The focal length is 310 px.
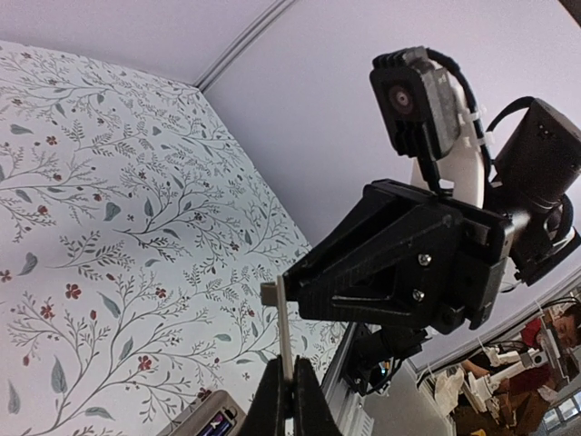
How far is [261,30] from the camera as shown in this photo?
741 millimetres

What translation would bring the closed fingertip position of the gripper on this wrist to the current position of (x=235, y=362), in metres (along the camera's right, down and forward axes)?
(-0.063, 0.127, 0.246)

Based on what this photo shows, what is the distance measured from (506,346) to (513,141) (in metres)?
0.73

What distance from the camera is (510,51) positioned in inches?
21.10

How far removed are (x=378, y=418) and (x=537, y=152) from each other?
1.740 ft

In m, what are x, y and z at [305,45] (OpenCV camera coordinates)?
(0.045, -0.430, 0.715)

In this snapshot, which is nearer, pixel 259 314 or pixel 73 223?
pixel 73 223

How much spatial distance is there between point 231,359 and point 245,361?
0.02m

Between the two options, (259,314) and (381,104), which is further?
(259,314)

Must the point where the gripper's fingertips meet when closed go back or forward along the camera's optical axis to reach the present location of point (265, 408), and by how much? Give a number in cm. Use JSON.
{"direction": "back", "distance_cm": 2.9}

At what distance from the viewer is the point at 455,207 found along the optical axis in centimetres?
15.0

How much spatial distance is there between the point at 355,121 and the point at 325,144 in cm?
9.3

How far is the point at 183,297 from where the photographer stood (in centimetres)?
34.4

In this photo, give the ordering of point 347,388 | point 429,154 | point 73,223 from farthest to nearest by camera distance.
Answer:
point 347,388 → point 73,223 → point 429,154

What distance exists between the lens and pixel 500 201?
179 millimetres

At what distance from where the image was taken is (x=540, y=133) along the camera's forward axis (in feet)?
0.47

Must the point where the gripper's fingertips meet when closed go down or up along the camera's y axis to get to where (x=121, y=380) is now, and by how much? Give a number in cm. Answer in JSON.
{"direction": "down", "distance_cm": 9.6}

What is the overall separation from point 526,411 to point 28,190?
4.89m

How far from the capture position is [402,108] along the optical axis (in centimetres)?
13.6

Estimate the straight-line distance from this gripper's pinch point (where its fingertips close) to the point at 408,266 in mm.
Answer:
84

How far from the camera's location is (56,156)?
0.982 ft

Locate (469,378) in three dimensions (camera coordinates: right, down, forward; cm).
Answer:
(81.7, 73.9, 109.4)

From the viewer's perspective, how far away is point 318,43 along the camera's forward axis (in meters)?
0.70

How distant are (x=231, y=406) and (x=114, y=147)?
37.0 centimetres

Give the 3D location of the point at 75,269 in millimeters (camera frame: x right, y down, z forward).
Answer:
(-207, 54, 251)

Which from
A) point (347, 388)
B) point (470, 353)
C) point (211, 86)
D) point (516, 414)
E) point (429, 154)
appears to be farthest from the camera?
point (516, 414)
